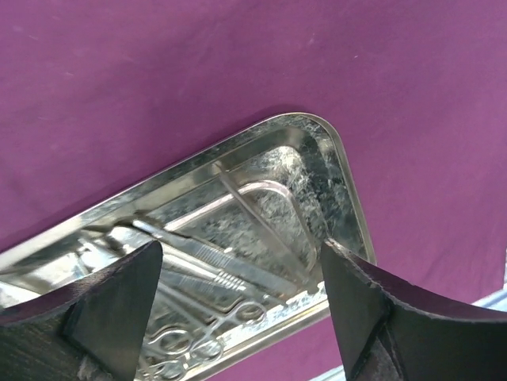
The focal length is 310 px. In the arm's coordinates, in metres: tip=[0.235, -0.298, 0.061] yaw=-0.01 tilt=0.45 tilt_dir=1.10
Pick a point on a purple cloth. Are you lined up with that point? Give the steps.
Purple cloth: at (116, 87)
Spot straight below the gripper: (228, 201)
Gap right in the image ≈ -0.053 m
Gap up in the image ≈ 0.067 m
Image right, in the arm's axes = (cos(yaw), sin(yaw)) = (cos(-0.01), sin(-0.01)) = (1.000, -0.010)
Image up, in the arm's axes = (-sin(yaw), cos(yaw)) = (0.010, 1.000)
Move = gap right × image right + gap up × image up = -0.053 × (1.000, -0.010) + 0.067 × (0.010, 1.000) = (-0.052, 0.068) m
New position = tip + move = (0.235, -0.298) + (-0.052, 0.068) = (0.183, -0.230) m
Distance to move = √((-0.052)² + 0.068²) = 0.086 m
Lined up (within 0.02 m)? 0.086 ≥ 0.02, so no
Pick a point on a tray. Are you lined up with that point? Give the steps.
Tray: at (286, 163)
Spot straight below the gripper: (228, 201)
Gap right in the image ≈ 0.036 m
Gap up in the image ≈ 0.022 m
Image right, in the arm's axes = (cos(yaw), sin(yaw)) = (cos(-0.01), sin(-0.01)) = (1.000, -0.010)
Image up, in the arm's axes = (-sin(yaw), cos(yaw)) = (0.010, 1.000)
Move = gap right × image right + gap up × image up = 0.036 × (1.000, -0.010) + 0.022 × (0.010, 1.000) = (0.036, 0.022) m
New position = tip + move = (0.235, -0.298) + (0.036, 0.022) = (0.271, -0.276) m
Distance to move = √(0.036² + 0.022²) = 0.042 m
Lined up (within 0.02 m)? 0.042 ≥ 0.02, so no
